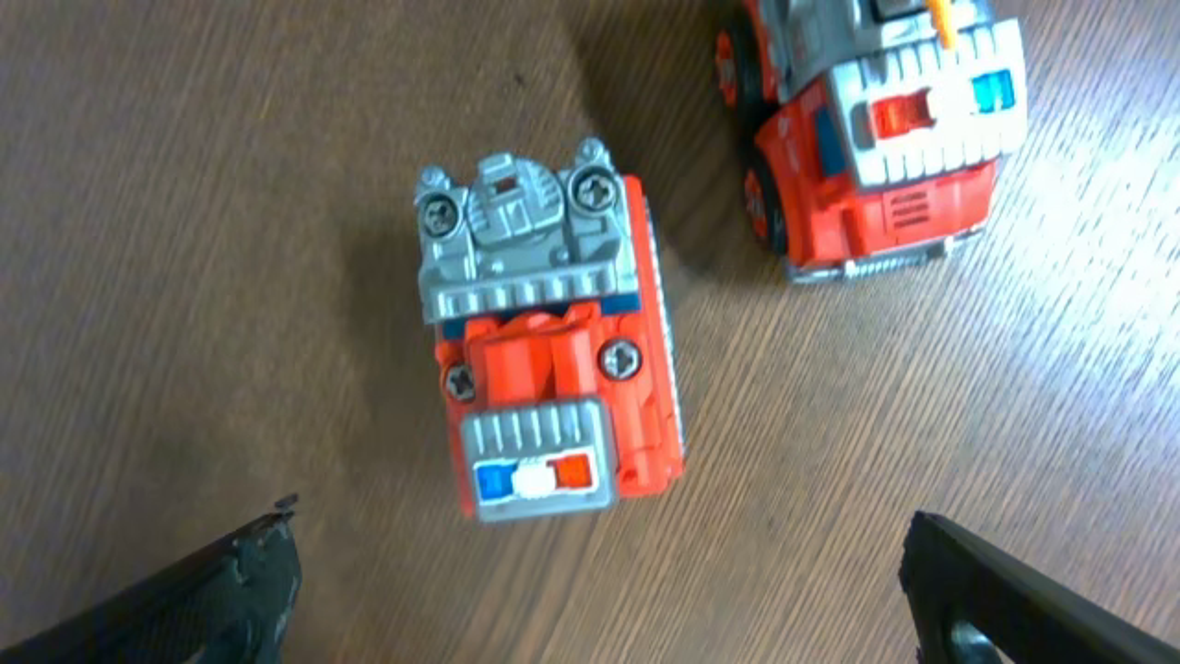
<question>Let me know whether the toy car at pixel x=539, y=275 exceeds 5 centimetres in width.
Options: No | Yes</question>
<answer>Yes</answer>
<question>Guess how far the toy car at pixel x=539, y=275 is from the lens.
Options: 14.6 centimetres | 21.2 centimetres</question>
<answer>14.6 centimetres</answer>
